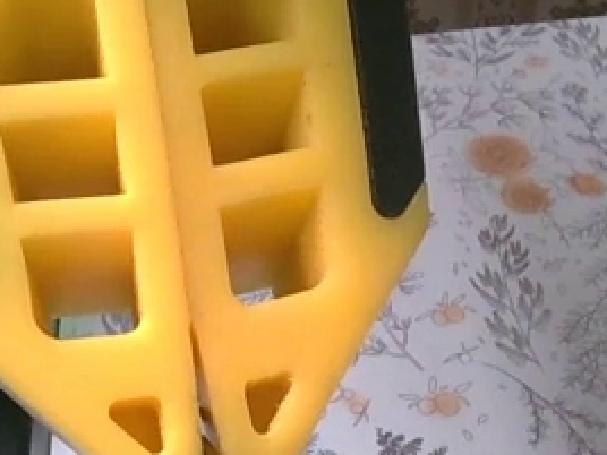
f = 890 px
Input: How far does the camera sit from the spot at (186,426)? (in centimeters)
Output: 8.5 cm
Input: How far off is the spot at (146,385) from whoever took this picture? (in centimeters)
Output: 8.4 cm
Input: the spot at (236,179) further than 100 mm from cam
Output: nope
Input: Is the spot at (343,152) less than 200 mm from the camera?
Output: yep
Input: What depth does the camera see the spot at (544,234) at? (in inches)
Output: 20.4 in
